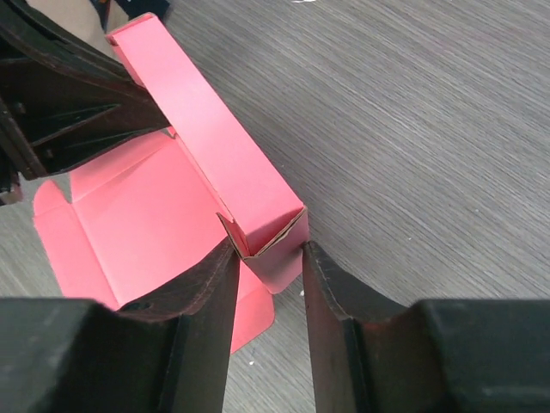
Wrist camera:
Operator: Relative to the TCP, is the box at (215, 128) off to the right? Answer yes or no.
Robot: no
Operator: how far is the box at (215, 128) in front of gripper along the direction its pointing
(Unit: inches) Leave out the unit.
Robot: 1.1
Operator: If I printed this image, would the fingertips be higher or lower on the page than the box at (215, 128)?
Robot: lower
